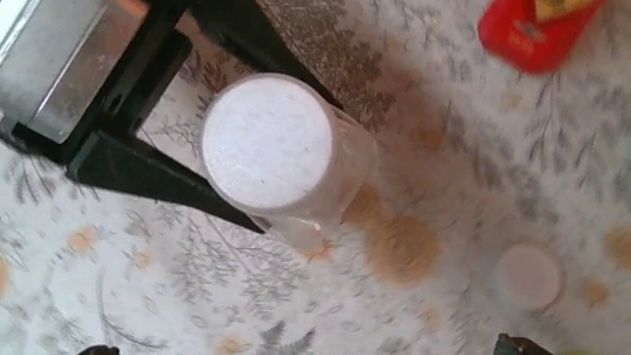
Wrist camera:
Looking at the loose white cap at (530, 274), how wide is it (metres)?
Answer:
Around 0.040m.
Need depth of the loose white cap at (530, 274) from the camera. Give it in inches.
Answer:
Around 12.5in.
